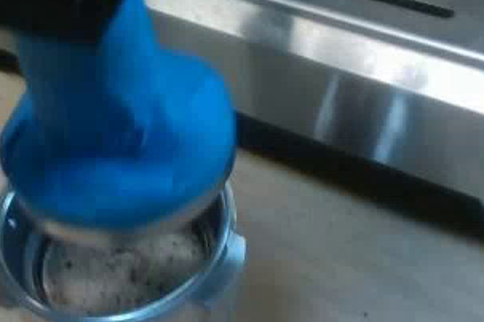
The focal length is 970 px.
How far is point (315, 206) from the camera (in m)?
0.311
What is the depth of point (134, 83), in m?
0.186
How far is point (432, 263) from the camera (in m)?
0.289
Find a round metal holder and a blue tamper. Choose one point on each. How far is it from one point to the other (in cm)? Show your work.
Round metal holder: pixel (114, 292), depth ≈ 22.8 cm
Blue tamper: pixel (122, 131), depth ≈ 19.1 cm
Difference in the image plane ≈ 3.5 cm
Depth difference = 22.8 - 19.1 = 3.7 cm
Distance = sqrt(difference in the image plane^2 + depth difference^2) = sqrt(3.5^2 + 3.7^2) = 5.1 cm
